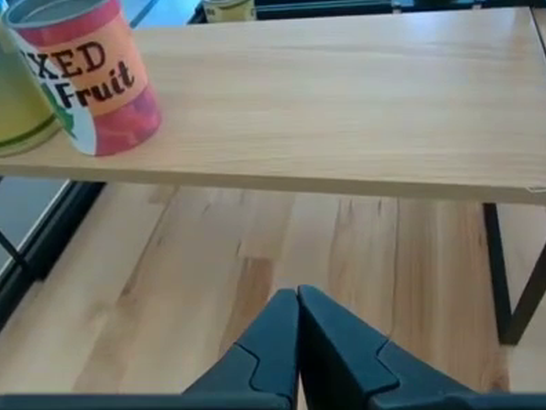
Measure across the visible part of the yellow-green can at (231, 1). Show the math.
Real span ≈ 6.6 cm
Edge pixels: (203, 4), (254, 0)
Apparent span = √((254 − 203)² + (4 − 0)²) = 51 px
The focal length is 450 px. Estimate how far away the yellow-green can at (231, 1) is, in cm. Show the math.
Distance from the camera = focal length × real span ÷ apparent span = 450 × 6.6 ÷ 51 = 58.2 cm
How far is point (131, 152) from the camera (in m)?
0.286
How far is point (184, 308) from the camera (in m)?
0.373
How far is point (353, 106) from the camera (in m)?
0.278
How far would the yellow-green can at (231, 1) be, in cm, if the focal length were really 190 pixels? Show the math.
Distance from the camera = focal length × real span ÷ apparent span = 190 × 6.6 ÷ 51 = 24.6 cm
